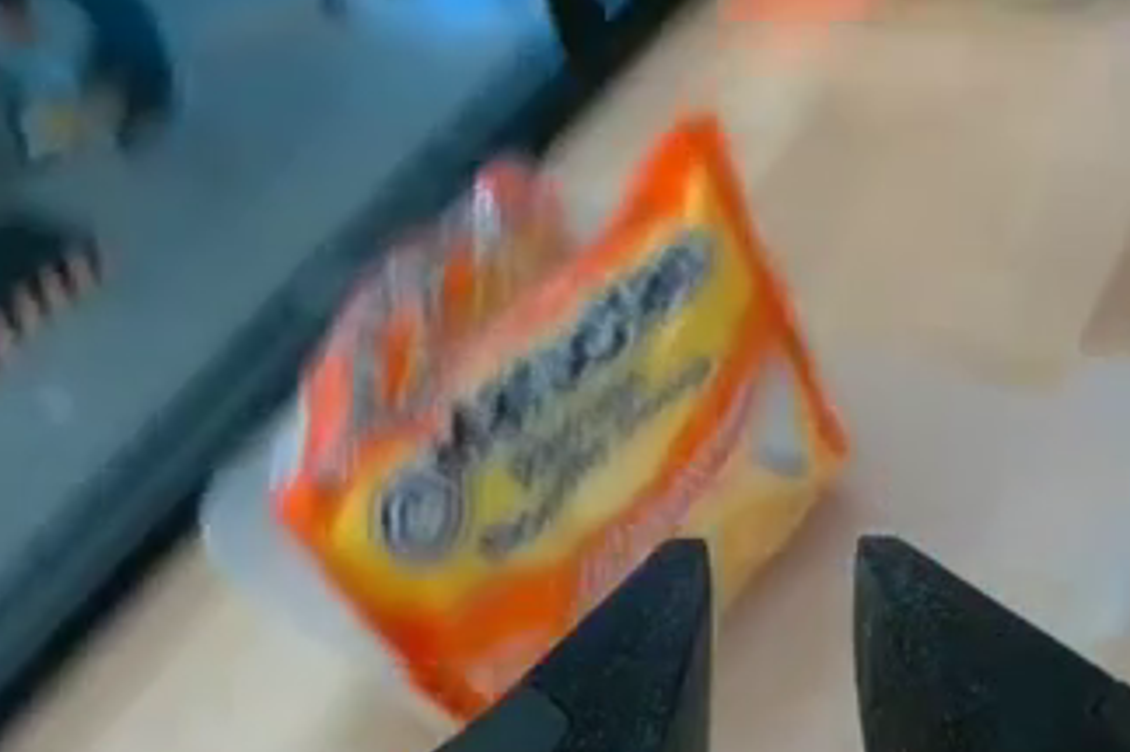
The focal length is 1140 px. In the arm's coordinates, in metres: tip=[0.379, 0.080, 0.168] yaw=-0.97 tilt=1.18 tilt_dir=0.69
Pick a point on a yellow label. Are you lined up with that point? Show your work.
Yellow label: pixel (558, 424)
Spot straight below the gripper: below the image
Gap right in the image: about -0.055 m
Gap up in the image: about 0.111 m
Image right, in the arm's axes = (cos(yaw), sin(yaw)) = (cos(-0.97), sin(-0.97)) = (0.565, -0.825)
Image up, in the arm's axes = (-sin(yaw), cos(yaw)) = (0.825, 0.565)
Move = gap right * image right + gap up * image up = -0.055 * (0.565, -0.825) + 0.111 * (0.825, 0.565) = (0.060, 0.108) m
Goal = tip + move = (0.379, 0.080) + (0.060, 0.108) = (0.439, 0.188) m
Length of the move = sqrt(0.060^2 + 0.108^2) = 0.124 m
Lined up (within 0.02 m)? 0.124 >= 0.02, so no
